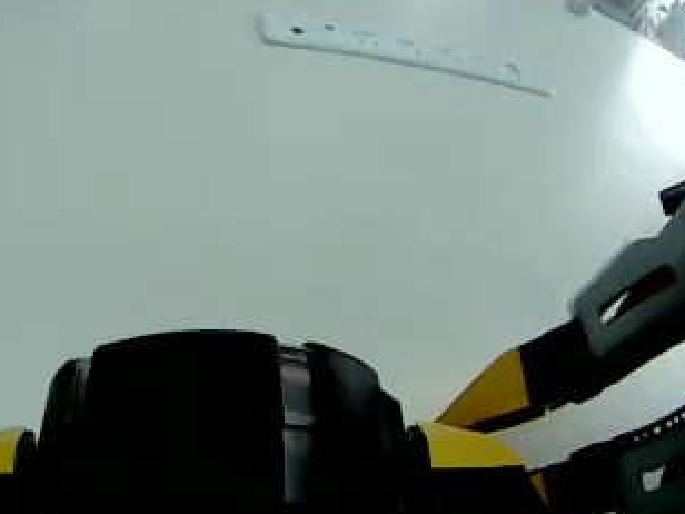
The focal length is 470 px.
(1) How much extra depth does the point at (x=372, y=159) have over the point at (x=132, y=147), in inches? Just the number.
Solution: 2.0
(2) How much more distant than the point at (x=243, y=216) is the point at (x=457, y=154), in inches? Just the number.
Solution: 3.5
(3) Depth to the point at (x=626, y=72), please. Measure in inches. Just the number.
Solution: 25.8
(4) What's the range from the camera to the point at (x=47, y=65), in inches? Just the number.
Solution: 9.4
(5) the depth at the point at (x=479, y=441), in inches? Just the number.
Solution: 4.0
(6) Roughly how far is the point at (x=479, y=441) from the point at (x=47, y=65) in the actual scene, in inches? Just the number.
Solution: 12.0
